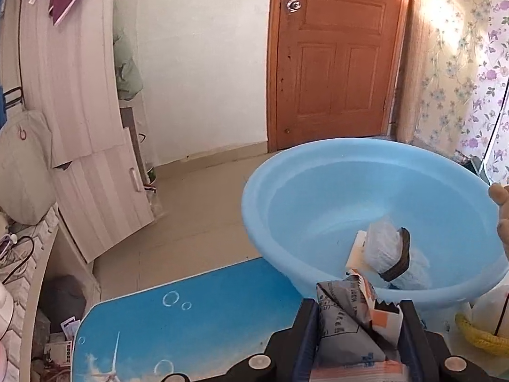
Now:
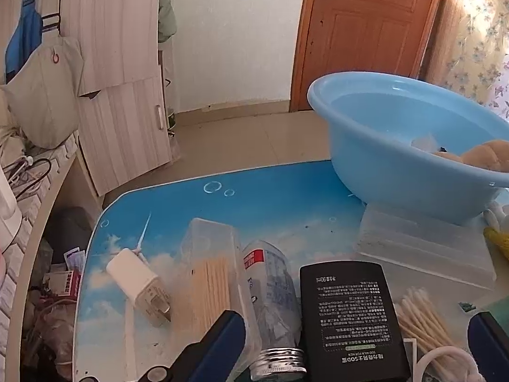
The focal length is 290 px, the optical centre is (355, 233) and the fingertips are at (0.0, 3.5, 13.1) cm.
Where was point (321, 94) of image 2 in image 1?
[254, 201]
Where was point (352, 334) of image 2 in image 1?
out of view
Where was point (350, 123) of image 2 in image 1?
[276, 251]
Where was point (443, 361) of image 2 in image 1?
out of view
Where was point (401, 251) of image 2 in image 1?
[351, 379]
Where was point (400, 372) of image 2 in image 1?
out of view
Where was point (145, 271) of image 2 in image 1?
out of view
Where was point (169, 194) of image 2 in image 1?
[132, 309]
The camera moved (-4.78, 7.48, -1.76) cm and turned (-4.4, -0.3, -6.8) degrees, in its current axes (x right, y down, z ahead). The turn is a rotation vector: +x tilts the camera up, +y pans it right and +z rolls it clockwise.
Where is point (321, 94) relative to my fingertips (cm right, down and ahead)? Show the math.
Same point in image 1: (254, 201)
Lens distortion: too large to triangulate
Depth by eye ≈ 26.3 cm
Right of the camera ≈ -3.4 cm
Down from the camera ≈ -13.7 cm
Offset = (right, down, depth) - fingertips = (-3.4, -13.7, 26.3) - (0.0, 3.5, 13.1) = (-3.4, -17.2, 13.2) cm
Between the fingers? no
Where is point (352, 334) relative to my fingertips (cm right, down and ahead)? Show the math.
Same point in image 1: out of view, so can't triangulate
Depth by eye ≈ 16.6 cm
Right of the camera ≈ -0.2 cm
Down from the camera ≈ 6.1 cm
Offset = (right, down, depth) - fingertips = (-0.2, 6.1, 16.6) - (0.0, 3.5, 13.1) = (-0.2, 2.6, 3.5) cm
Between the fingers? no
